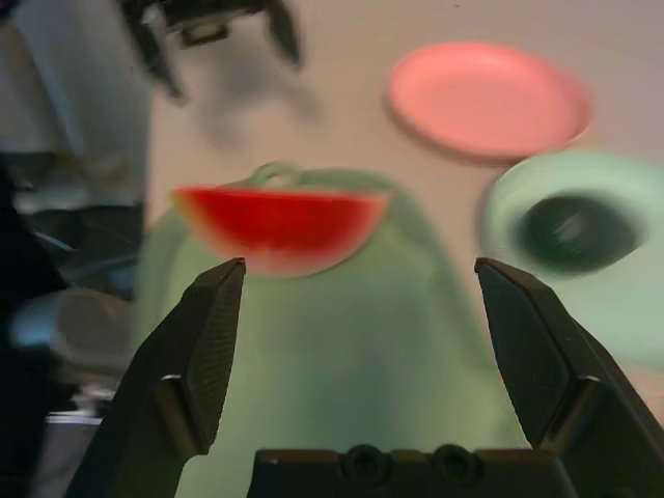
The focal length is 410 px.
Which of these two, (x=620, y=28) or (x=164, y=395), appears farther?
(x=620, y=28)

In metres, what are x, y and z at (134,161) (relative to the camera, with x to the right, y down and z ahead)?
(-0.514, -0.234, 1.087)

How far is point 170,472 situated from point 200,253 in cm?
19.7

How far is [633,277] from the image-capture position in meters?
0.26

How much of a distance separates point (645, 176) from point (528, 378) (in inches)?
12.07

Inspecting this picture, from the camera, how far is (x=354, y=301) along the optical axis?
0.834 feet

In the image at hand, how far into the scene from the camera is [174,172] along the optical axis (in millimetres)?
321

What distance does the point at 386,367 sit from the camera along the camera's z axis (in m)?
0.23

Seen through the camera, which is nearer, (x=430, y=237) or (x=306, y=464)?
(x=306, y=464)

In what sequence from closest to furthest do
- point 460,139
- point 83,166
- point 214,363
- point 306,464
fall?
1. point 306,464
2. point 214,363
3. point 460,139
4. point 83,166

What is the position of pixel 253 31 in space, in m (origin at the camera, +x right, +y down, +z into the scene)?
(-0.081, -0.241, 0.450)

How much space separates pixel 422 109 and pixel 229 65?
0.20m

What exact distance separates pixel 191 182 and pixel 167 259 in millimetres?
75

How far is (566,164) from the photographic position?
0.31 metres

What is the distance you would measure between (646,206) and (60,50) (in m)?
1.07

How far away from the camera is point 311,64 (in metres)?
0.41

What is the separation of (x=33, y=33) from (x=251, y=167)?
0.85 m

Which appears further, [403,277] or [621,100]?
[621,100]

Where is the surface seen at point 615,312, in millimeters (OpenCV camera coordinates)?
(176, 39, 246)

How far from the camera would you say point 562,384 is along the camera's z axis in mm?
78

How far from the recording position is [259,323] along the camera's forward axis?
0.799 feet

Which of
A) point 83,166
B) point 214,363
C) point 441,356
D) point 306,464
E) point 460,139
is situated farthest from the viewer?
point 83,166

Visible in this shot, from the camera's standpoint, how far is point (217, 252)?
10.59 inches
